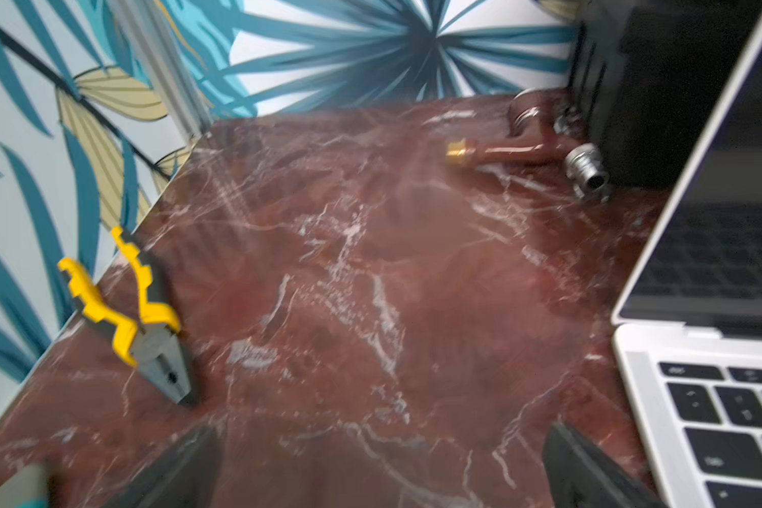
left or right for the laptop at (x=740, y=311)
Confirmed: right.
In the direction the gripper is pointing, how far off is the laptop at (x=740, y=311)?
0.066 metres ahead.
